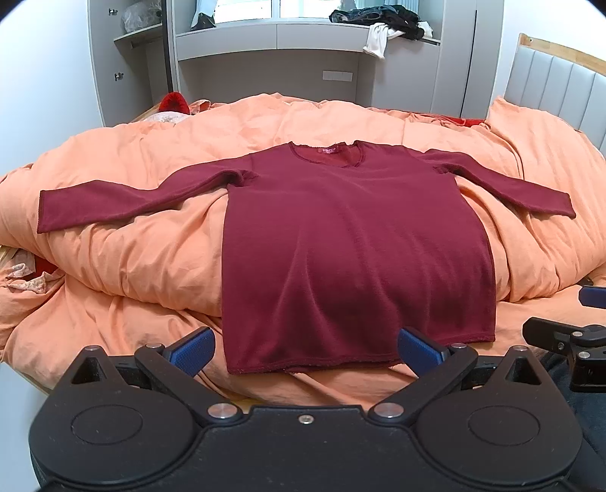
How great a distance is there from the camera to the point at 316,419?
0.06 metres

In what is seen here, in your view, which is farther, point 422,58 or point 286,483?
point 422,58

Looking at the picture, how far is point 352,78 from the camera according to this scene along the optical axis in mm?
2285

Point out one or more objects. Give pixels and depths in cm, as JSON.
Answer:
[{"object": "shirt", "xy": [356, 250], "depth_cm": 35.2}]

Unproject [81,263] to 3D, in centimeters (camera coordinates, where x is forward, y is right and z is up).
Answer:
(38.0, -38.8, 0.5)

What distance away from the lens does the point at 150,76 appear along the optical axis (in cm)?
210.7

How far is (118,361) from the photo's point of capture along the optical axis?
86 millimetres

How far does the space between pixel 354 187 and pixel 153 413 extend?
450 mm

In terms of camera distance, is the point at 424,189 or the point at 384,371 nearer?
the point at 384,371

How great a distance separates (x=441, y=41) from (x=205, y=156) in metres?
2.20

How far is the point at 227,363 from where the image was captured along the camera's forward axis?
33.5 cm

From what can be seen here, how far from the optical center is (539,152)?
25.67 inches

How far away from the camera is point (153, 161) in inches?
23.85

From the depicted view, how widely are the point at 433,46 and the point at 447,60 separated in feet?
0.58

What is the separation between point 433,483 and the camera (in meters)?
0.04

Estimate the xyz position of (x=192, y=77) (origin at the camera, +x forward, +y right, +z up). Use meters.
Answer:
(1.886, -0.966, 1.597)

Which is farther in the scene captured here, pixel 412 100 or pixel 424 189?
pixel 412 100

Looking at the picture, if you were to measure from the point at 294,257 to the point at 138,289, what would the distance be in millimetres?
239
